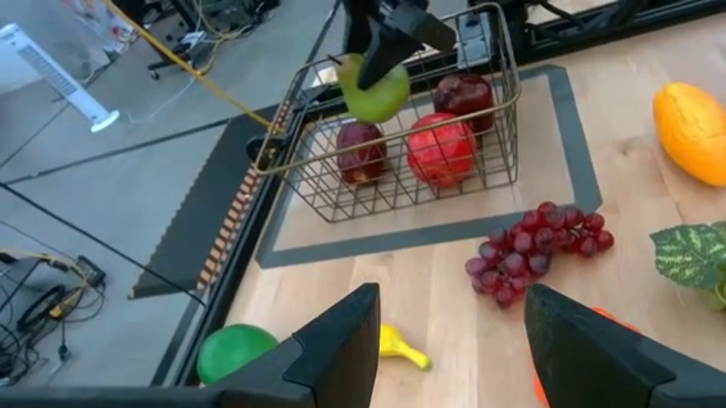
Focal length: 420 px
Prompt: What's the straight-line gap from fingertip to the green fruit at (375,103)?
Response: 37.9 cm.

